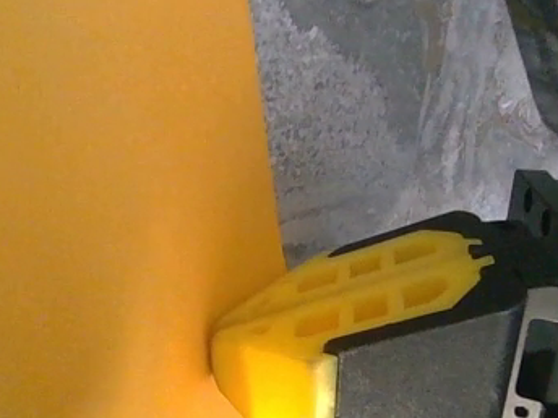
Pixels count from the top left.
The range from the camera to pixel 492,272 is 126 mm.
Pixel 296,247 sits 169 mm from the camera.
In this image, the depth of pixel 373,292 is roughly 135 mm.
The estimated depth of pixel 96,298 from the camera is 121 mm.
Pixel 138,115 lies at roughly 122 mm from the camera.
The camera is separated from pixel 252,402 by 138 mm.
